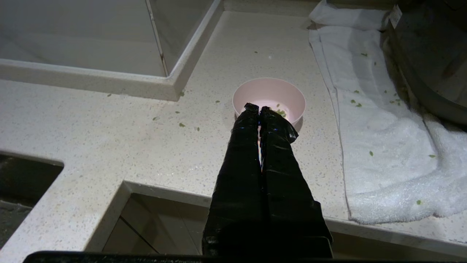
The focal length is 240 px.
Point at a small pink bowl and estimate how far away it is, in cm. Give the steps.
Pixel: (265, 91)
Edges: (234, 93), (305, 105)
Size in the image = √((305 − 234)² + (105 − 93)²) = 72 px
Physical size ≈ 12.0 cm
Depth = focal length × physical size ÷ size in the image = 240 × 12.0 ÷ 72 = 40.0 cm
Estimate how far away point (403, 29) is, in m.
0.437
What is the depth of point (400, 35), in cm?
44.4
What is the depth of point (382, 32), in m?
0.581
